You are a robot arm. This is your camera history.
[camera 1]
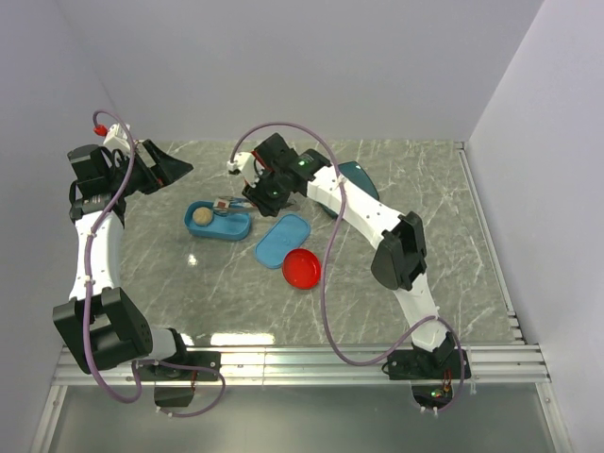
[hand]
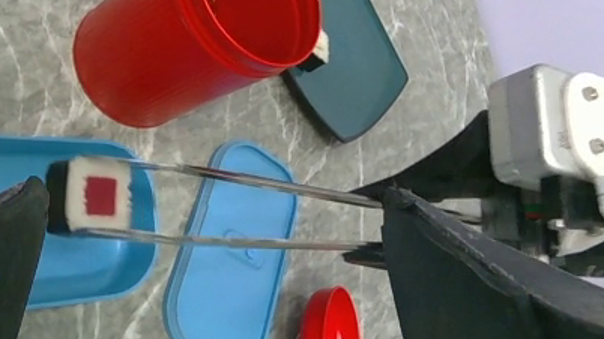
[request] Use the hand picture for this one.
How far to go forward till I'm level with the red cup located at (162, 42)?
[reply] Approx. 7.5 inches.
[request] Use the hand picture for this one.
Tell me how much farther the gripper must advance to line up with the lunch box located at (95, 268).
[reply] Approx. 4.0 inches.
